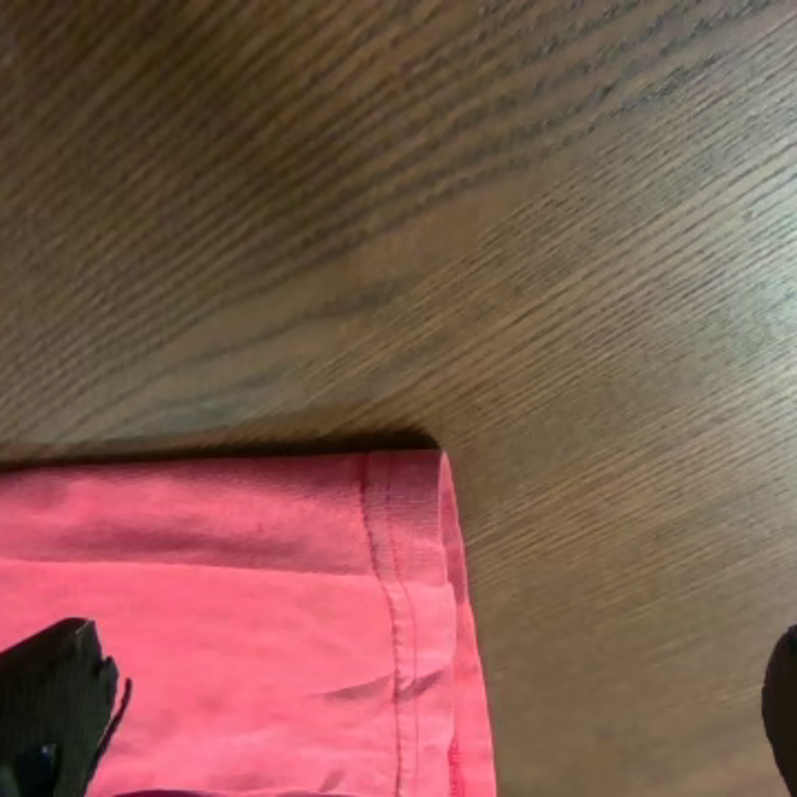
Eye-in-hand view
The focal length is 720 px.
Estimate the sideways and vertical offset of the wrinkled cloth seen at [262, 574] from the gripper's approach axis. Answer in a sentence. Aligning the claw with the wrinkled cloth seen at [262, 574] in the gripper's frame takes 4.9 cm to the left and 5.8 cm down.
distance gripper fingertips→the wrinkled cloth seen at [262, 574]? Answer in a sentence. The distance separating the wrinkled cloth seen at [262, 574] from the fingertips is 11.9 cm.
